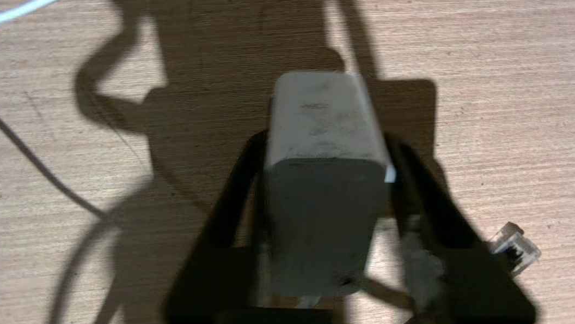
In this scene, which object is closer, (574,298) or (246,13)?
(246,13)

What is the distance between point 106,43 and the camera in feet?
0.429

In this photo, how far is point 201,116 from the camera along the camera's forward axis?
138 millimetres

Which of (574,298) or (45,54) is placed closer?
(45,54)

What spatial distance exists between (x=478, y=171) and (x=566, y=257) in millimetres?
64

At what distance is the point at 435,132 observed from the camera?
14.4 centimetres

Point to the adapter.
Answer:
(325, 174)

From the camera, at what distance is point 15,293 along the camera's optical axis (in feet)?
0.518

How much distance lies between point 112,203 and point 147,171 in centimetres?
2.0

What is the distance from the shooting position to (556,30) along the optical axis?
0.455ft

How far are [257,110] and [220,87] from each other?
0.017 meters

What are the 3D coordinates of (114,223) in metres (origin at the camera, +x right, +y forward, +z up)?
(-0.071, 0.148, -0.025)

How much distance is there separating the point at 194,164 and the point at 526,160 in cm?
14.2

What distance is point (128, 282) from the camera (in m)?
0.156

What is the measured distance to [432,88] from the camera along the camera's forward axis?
13.9 centimetres

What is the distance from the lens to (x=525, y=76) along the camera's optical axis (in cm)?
14.2

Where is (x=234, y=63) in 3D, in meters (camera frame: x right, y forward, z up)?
(-0.020, 0.133, 0.037)
